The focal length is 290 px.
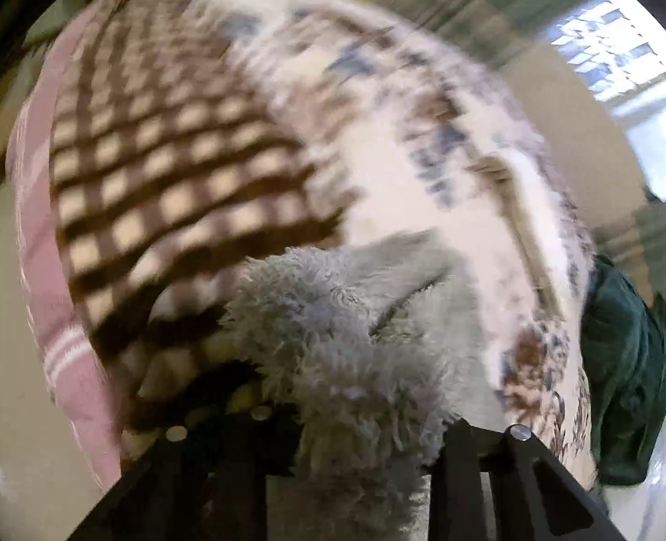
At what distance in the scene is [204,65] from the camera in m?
0.15

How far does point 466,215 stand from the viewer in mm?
283

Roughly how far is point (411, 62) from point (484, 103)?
0.31m

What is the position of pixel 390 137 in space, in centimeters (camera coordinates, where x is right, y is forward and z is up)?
(5.0, 23.2, 12.0)

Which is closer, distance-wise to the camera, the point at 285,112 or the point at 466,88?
the point at 285,112

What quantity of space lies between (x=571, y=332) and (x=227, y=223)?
721mm

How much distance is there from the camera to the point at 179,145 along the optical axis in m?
0.13

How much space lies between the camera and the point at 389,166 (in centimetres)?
21.6

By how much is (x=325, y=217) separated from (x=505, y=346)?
0.28 meters

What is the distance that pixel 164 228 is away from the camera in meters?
0.12

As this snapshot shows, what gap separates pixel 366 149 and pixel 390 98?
0.372ft

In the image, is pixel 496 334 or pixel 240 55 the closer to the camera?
pixel 240 55

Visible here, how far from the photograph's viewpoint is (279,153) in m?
0.16

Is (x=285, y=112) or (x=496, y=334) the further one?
(x=496, y=334)

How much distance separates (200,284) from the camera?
124 mm

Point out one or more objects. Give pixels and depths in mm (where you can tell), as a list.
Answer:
- brown checked cloth (172, 170): 127 mm
- floral blanket (436, 133): 295 mm
- pants (344, 322)
- window (645, 86)
- dark green garment (626, 378)
- pink striped cloth (66, 341)

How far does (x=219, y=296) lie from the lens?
0.418ft

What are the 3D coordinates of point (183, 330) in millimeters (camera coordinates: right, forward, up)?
(-70, 117, -27)
